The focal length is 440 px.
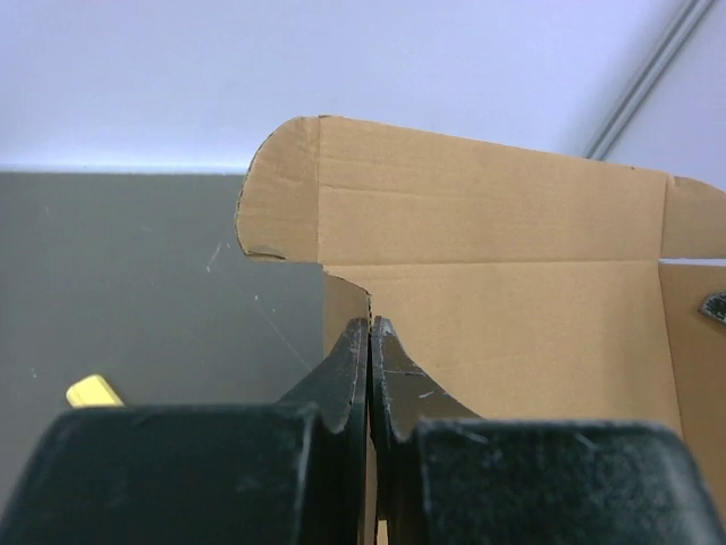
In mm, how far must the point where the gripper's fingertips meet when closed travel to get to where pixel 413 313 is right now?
58

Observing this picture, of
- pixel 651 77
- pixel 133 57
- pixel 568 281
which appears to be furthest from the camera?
pixel 651 77

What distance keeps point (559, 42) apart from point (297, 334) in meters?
0.543

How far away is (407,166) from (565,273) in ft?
0.395

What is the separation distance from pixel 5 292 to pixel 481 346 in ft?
1.171

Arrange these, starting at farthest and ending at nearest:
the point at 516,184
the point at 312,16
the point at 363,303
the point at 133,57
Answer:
the point at 312,16 > the point at 133,57 > the point at 516,184 > the point at 363,303

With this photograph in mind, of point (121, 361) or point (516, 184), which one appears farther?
point (121, 361)

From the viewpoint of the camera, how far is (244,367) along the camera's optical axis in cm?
35.0

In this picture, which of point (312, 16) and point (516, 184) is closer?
point (516, 184)

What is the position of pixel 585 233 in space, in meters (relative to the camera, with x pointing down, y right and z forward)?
(-0.024, 0.128, 0.259)

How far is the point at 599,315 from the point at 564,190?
0.259 ft

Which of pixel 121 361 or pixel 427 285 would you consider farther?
pixel 121 361

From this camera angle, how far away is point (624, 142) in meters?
0.757

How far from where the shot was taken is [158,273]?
0.392m

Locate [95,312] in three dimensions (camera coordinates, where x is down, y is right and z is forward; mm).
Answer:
(31, -216, 347)

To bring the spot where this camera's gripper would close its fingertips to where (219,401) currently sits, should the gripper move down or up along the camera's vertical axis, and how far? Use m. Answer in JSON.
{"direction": "down", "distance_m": 0.075}

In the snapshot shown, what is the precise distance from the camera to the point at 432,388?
0.088 m

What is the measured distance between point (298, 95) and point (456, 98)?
224mm

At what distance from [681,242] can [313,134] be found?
259mm

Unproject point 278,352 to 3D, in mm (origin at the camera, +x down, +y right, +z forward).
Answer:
(66, -75, 368)

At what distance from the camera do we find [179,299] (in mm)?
378

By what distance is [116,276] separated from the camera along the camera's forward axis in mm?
376

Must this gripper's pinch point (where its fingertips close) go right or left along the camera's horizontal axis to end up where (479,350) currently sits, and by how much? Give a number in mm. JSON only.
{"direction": "right", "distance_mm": 55}

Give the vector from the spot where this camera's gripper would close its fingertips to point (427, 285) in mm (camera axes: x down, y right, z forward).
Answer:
(-13, 26, 58)

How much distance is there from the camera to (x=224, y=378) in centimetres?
33.7

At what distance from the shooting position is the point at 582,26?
604mm

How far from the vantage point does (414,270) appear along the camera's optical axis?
0.667 ft
